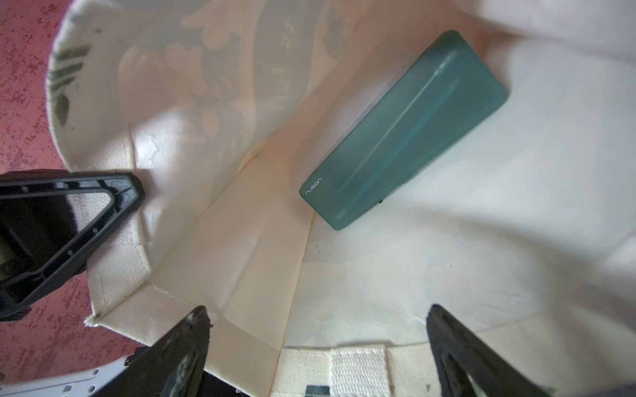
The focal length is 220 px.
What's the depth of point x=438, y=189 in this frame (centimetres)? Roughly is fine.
roughly 20 centimetres
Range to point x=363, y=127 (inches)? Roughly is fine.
roughly 9 inches
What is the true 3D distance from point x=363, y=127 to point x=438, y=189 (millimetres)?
roughly 86 millimetres
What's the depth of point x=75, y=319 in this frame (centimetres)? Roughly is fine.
roughly 50 centimetres
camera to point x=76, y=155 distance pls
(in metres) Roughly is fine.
roughly 0.12 metres
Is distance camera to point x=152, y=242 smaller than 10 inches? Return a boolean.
true
